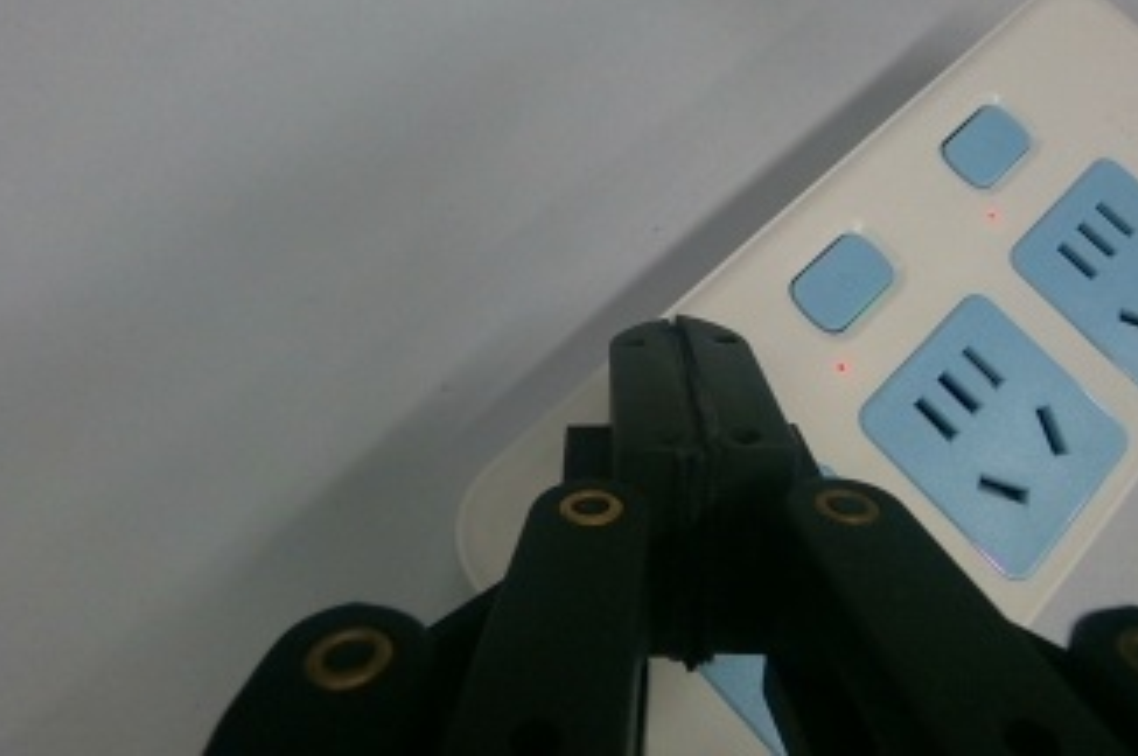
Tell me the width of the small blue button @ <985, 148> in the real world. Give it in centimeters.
1.1 cm
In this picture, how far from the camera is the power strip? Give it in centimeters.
12.7 cm
